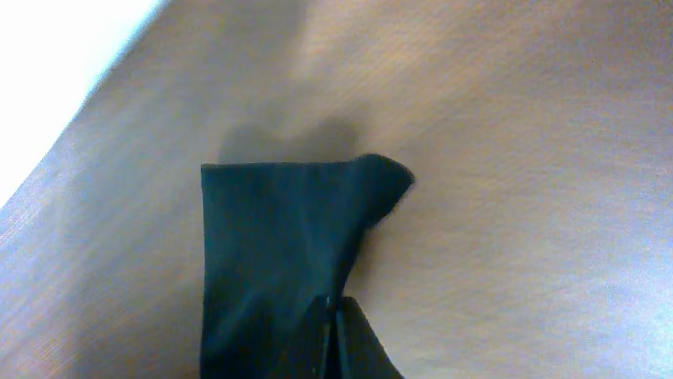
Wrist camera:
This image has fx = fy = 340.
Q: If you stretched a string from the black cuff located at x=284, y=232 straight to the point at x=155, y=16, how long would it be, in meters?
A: 0.152 meters
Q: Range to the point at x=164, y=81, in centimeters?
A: 20.0 centimeters
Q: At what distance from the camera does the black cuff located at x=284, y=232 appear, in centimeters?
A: 16.8 centimeters
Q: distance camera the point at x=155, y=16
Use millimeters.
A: 201 millimeters
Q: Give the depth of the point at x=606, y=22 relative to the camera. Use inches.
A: 4.4 inches
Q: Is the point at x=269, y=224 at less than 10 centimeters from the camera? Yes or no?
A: No
